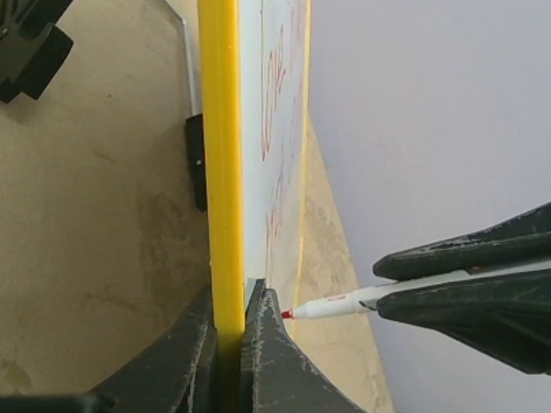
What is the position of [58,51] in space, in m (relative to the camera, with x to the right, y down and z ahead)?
(-0.091, -0.065, 0.220)

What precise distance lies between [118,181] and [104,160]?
0.013 m

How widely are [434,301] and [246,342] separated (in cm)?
10.9

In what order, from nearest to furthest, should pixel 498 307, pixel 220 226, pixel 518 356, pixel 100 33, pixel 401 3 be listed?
1. pixel 220 226
2. pixel 498 307
3. pixel 518 356
4. pixel 100 33
5. pixel 401 3

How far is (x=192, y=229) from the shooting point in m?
0.340

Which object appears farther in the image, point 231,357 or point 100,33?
point 100,33

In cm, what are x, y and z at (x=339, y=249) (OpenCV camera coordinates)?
(7.4, 5.0, 62.0)

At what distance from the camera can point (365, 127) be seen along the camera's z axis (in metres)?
0.695

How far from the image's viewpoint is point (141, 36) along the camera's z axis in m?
0.362

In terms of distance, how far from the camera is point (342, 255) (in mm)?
623

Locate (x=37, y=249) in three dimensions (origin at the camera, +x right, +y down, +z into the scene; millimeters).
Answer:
(-100, 18, 221)

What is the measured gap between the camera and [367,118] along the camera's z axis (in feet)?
2.281

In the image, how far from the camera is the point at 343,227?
0.692 metres

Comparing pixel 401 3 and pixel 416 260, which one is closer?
pixel 416 260

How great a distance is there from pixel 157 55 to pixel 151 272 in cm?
16.7

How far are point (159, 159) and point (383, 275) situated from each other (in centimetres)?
17.3

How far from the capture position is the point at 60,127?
26.0 cm

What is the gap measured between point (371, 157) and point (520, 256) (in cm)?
49.4

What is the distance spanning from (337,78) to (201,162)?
411mm

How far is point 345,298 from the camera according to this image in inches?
8.66

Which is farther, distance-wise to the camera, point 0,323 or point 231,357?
point 0,323

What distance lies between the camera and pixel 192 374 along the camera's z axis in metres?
0.083

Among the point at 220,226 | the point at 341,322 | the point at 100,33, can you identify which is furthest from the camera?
the point at 341,322
